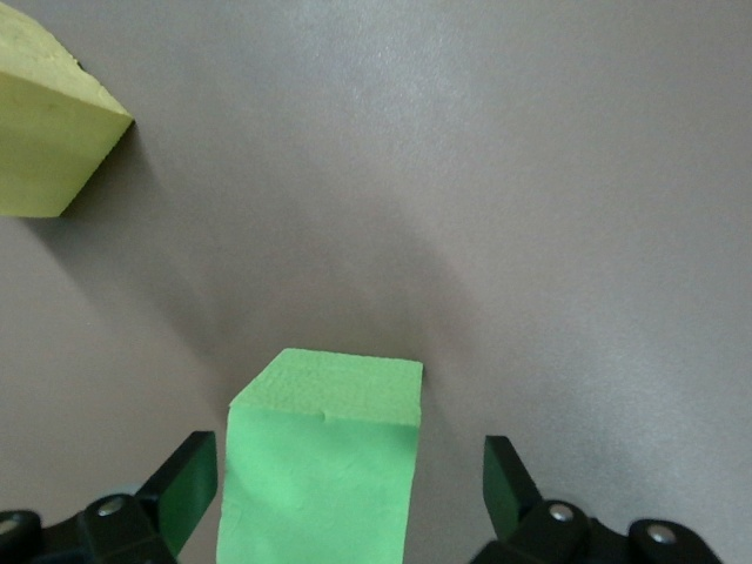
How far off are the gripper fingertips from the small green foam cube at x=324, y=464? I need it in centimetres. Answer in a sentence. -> The gap between the jaw tips and the small green foam cube at x=324, y=464 is about 2.8 centimetres.
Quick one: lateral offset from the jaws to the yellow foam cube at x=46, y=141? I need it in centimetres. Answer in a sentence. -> To line the gripper up with the yellow foam cube at x=46, y=141, it needs to move 11.1 centimetres to the left.
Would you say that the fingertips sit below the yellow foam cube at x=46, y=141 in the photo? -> Yes.
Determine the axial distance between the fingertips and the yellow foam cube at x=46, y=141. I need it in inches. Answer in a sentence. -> To be level with the yellow foam cube at x=46, y=141, the gripper must still advance 0.4 inches.
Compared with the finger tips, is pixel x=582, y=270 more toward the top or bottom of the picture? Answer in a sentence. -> Pixel x=582, y=270 is closer to the top edge than the finger tips.
